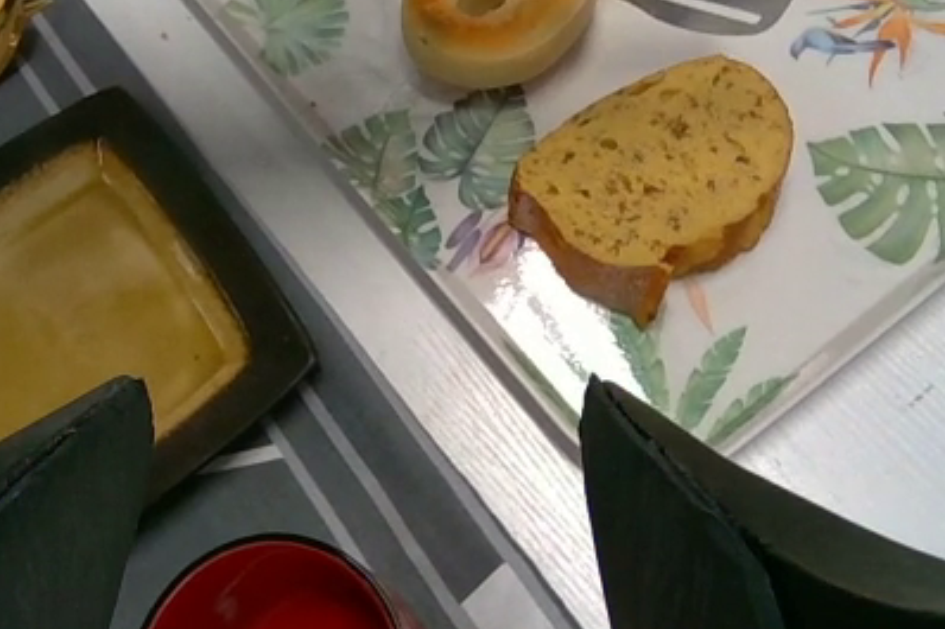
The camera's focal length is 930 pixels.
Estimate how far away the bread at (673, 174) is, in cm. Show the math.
Real size ≈ 11.6 cm
Edge pixels: (551, 263), (778, 98)
Size in the image = √((778 - 551)² + (263 - 98)²) = 281 px
Depth = focal length · real size / size in the image = 930 · 11.6 / 281 = 38.4 cm
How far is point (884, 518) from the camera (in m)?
0.343
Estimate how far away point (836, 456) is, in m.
0.354
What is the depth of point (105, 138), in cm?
45.0
